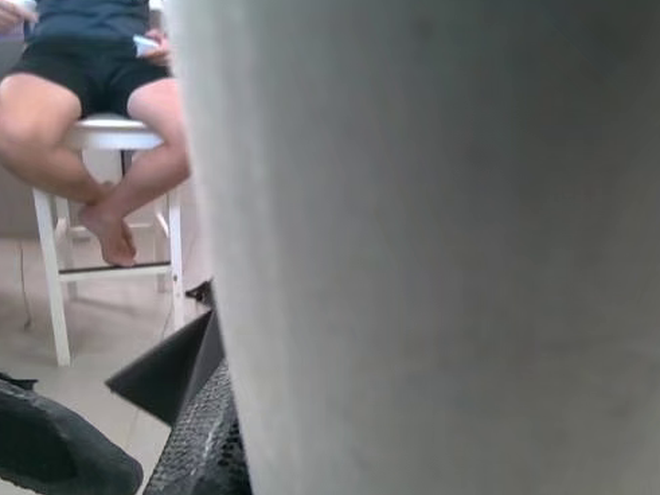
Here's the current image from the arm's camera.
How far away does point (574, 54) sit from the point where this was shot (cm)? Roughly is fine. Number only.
4
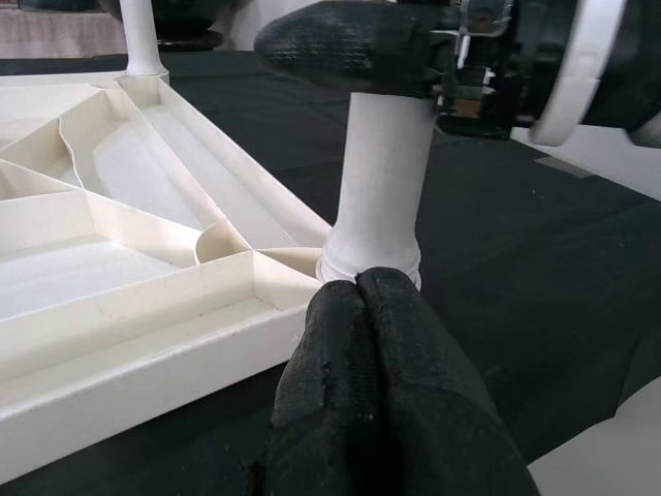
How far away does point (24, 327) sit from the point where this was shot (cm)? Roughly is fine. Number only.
18
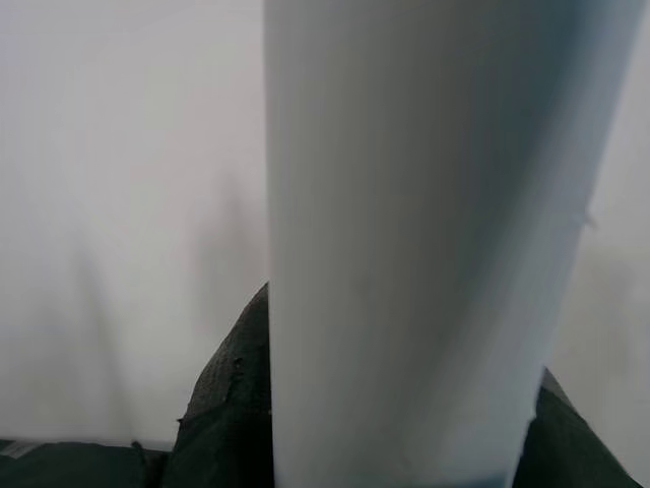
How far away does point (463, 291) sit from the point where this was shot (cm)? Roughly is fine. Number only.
6
